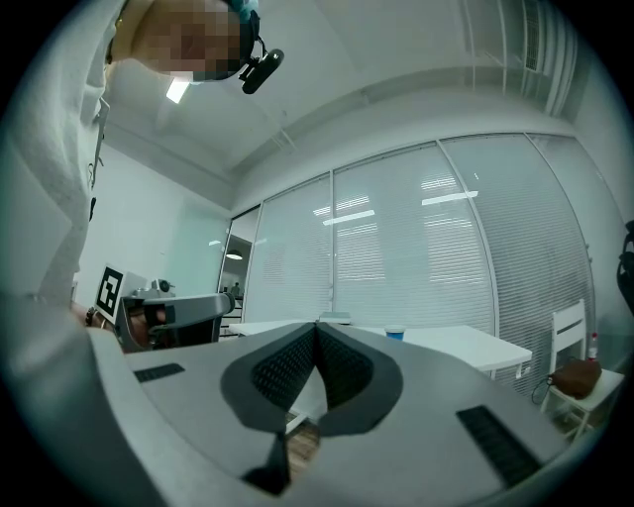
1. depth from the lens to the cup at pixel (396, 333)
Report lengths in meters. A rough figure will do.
Depth: 0.4m.
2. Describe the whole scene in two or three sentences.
A wide fisheye view looks past a grey gripper with dark, textured fingers into a white room with glass partitions and blinds. A white table with a blue cup stands in front of the glass, and a white chair holding a brown bag is on the right. Part of a person in light clothing, with the face pixelated, is at the upper left, and a black-and-white square marker is on the left.
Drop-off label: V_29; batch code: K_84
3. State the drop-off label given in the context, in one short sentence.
The drop-off label is V_29.
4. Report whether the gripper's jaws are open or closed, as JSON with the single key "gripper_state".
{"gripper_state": "open"}
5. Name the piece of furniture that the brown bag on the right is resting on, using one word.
Chair
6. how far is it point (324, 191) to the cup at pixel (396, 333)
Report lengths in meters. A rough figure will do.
1.4m
